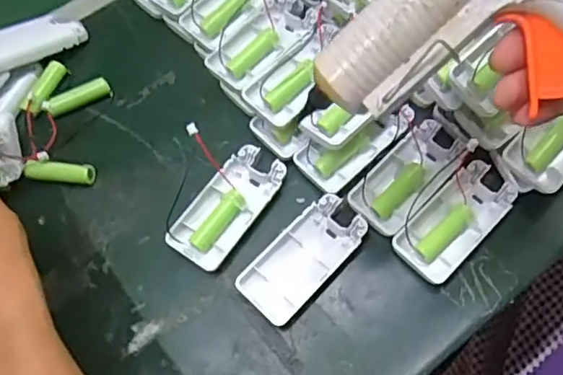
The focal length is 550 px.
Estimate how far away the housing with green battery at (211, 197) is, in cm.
40.1
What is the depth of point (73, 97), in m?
0.436
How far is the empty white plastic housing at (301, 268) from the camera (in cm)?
38.5
